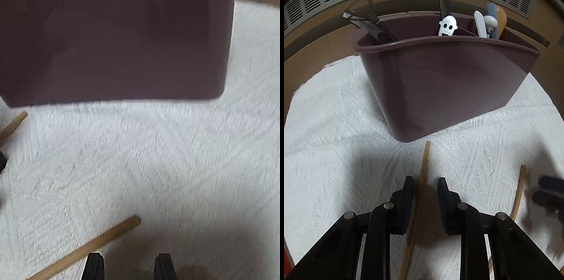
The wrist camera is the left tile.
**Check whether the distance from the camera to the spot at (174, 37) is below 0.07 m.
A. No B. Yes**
A

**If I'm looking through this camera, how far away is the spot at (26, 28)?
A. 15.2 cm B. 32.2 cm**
A

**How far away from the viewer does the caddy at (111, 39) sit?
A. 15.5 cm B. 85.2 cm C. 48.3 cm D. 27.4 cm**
A

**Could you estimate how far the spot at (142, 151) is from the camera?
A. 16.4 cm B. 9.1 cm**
A

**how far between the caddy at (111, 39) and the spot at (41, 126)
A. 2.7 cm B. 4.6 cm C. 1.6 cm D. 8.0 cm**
D

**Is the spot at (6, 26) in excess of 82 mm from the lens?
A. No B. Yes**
B

